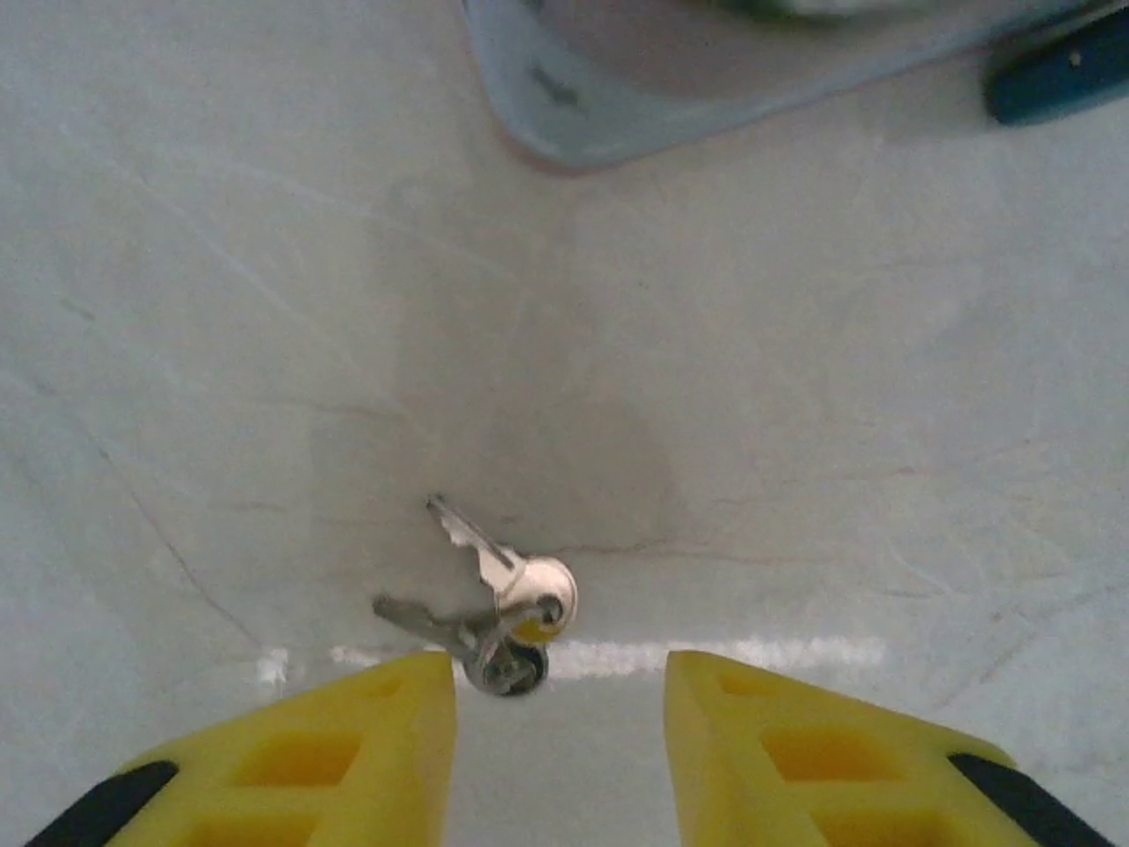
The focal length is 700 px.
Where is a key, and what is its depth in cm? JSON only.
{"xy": [503, 609], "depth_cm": 11.4}
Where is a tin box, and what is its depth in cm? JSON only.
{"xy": [706, 73], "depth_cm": 9.6}
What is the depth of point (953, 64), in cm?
10.2
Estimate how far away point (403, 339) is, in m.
0.103
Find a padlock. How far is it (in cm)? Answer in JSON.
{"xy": [1059, 73], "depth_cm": 9.4}
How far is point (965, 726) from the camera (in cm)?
13.0
